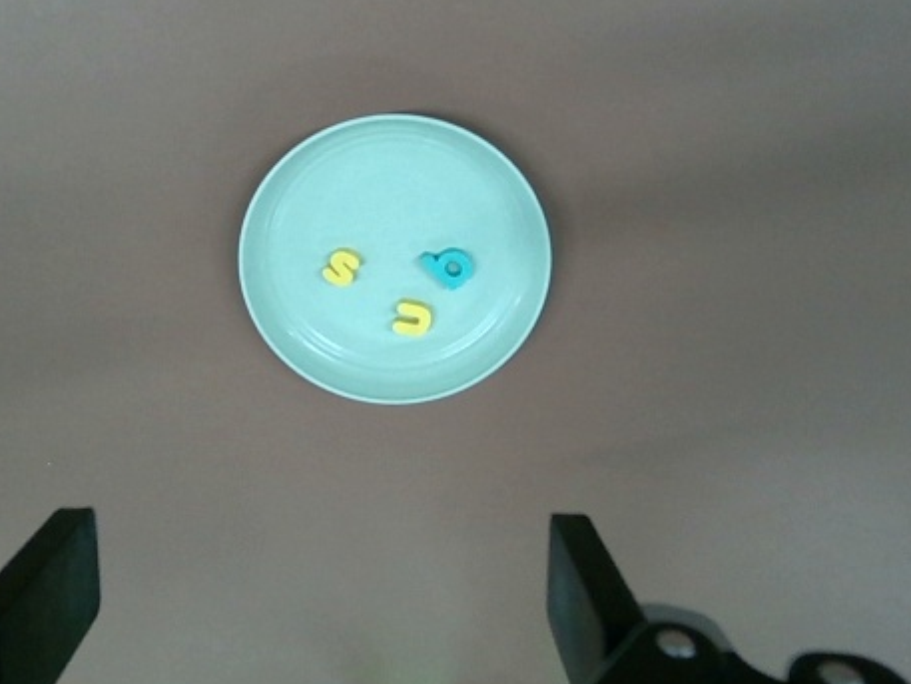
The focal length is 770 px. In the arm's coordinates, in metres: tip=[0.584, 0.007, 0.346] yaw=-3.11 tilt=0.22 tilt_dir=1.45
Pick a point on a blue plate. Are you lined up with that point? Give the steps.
Blue plate: pixel (397, 192)
Where the gripper would land: (375, 165)
Error right in the image ≈ 0.013 m
Error up in the image ≈ -0.018 m
Image right, in the arm's axes = (cos(yaw), sin(yaw)) = (cos(-3.11), sin(-3.11)) = (-1.000, -0.032)
Image up, in the arm's axes = (-sin(yaw), cos(yaw)) = (0.032, -1.000)
Move = error right × image right + error up × image up = 0.013 × (-1.000, -0.032) + (-0.018) × (0.032, -1.000) = (-0.014, 0.018) m
Goal = tip + move = (0.584, 0.007) + (-0.014, 0.018) = (0.570, 0.025) m
Distance to move = √((-0.014)² + 0.018²) = 0.023 m
Lined up (within 0.02 m)? 0.023 ≥ 0.02, so no
